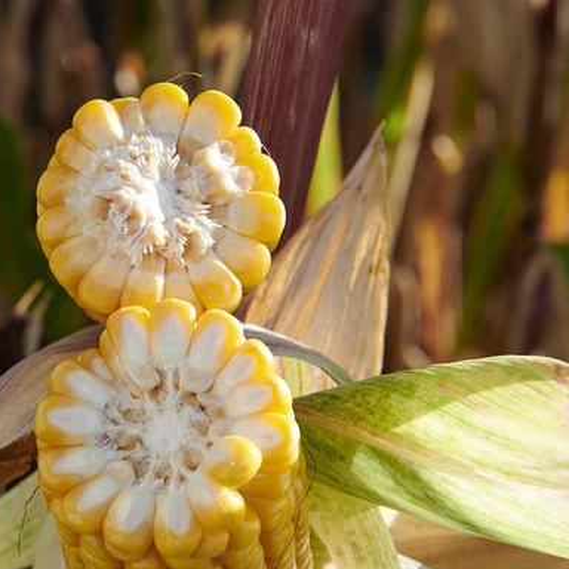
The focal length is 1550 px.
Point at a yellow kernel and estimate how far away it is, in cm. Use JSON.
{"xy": [211, 350], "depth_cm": 28.0}
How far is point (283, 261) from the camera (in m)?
0.353
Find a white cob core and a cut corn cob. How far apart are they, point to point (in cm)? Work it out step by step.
White cob core: at (153, 197), depth ≈ 29.2 cm
Cut corn cob: at (159, 202), depth ≈ 29.3 cm
Difference across the image ≈ 0.1 cm
Depth difference = 29.3 − 29.2 = 0.1 cm
Distance = √(difference across the image² + depth difference²) = √(0.1² + 0.1²) = 0.1 cm
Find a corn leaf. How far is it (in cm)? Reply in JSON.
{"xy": [337, 274], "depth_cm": 36.2}
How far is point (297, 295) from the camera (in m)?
0.355
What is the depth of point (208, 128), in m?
0.297
